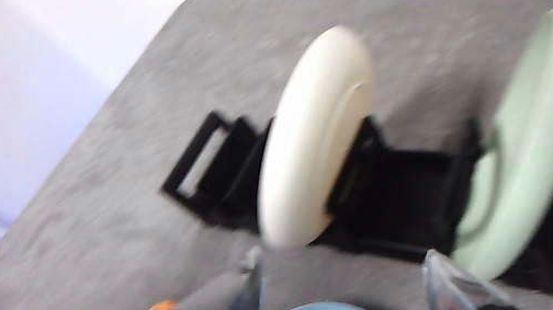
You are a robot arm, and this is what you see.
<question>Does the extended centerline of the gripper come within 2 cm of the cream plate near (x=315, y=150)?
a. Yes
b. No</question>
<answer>b</answer>
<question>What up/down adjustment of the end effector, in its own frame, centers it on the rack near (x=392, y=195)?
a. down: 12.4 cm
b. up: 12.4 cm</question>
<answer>a</answer>
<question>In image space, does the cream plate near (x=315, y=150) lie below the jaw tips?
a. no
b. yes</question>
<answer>a</answer>
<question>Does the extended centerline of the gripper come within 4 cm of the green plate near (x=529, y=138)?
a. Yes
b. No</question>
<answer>b</answer>
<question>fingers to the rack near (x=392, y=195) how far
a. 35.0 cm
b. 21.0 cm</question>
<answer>a</answer>
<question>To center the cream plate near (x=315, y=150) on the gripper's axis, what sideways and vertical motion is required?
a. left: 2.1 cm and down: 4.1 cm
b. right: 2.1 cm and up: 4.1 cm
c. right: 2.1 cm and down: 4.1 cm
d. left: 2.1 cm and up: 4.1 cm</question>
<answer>a</answer>
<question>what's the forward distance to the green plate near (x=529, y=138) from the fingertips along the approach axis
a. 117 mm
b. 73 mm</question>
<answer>a</answer>
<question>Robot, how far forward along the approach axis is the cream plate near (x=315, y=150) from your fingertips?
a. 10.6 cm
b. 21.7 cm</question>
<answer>b</answer>
